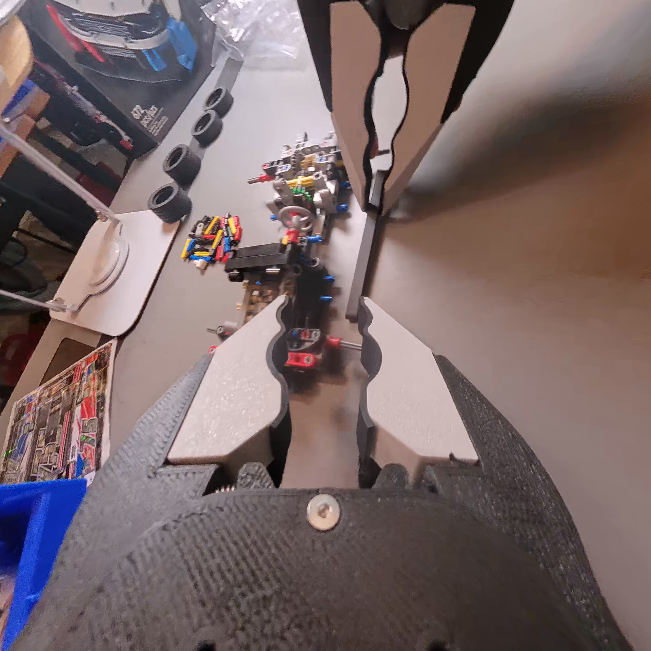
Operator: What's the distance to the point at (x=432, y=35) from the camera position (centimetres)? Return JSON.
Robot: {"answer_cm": 12.4}
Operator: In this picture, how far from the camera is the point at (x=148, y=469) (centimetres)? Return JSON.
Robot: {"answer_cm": 6.0}
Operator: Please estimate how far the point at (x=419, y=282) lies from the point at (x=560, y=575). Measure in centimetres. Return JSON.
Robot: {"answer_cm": 15.1}
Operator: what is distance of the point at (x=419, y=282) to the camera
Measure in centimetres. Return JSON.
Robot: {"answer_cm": 17.8}
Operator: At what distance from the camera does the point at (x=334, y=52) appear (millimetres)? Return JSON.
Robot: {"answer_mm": 138}
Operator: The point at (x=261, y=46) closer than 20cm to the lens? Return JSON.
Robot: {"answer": false}
